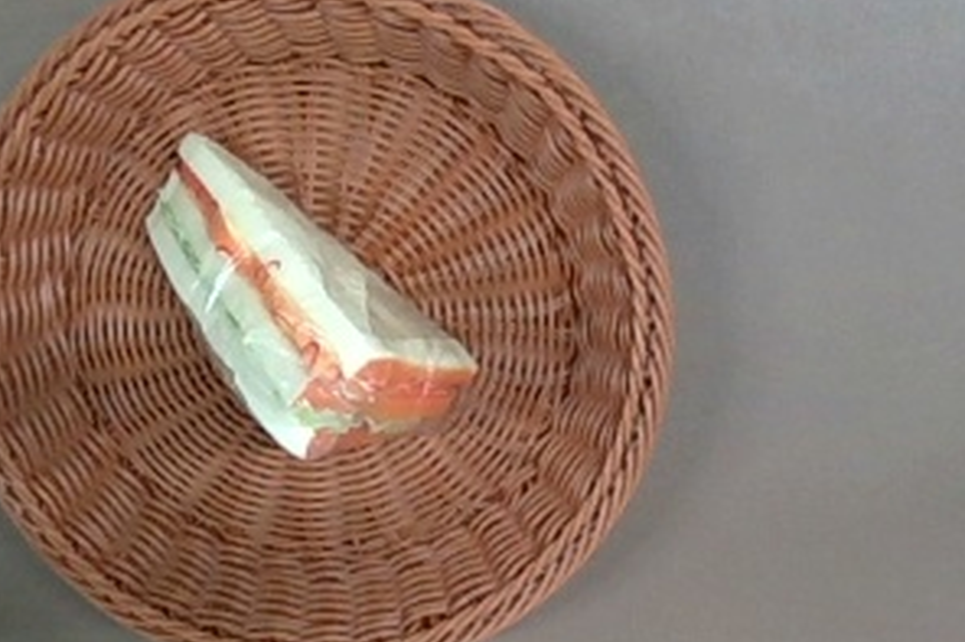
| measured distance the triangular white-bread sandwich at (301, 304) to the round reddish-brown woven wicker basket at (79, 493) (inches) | 6.4 |
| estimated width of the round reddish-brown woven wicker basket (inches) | 11.5 |
